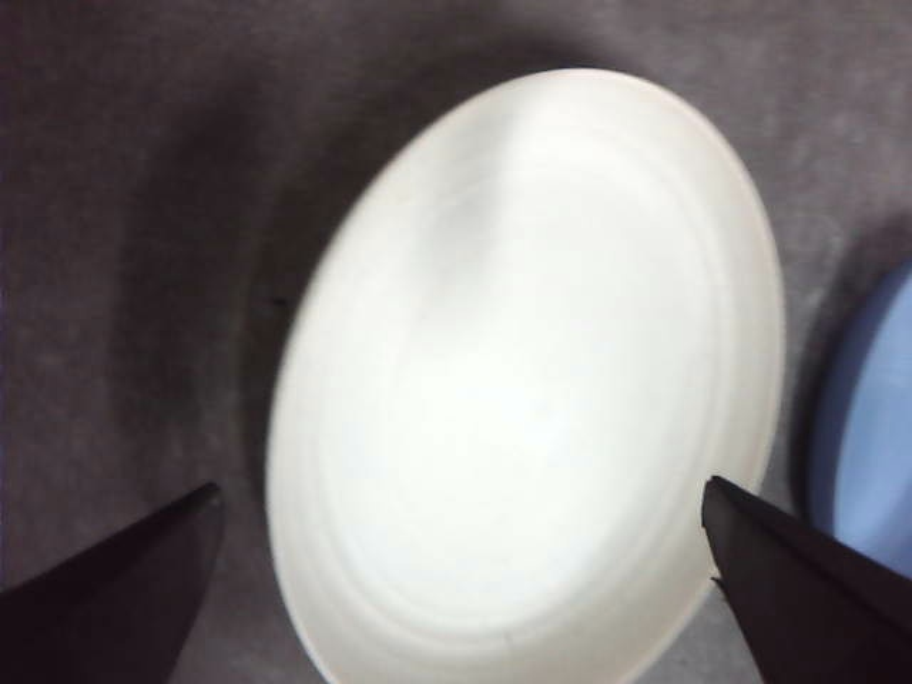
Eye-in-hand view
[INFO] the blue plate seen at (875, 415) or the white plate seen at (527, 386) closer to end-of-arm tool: the white plate
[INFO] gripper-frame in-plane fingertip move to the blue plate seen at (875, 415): right: 22.2 cm; down: 9.1 cm
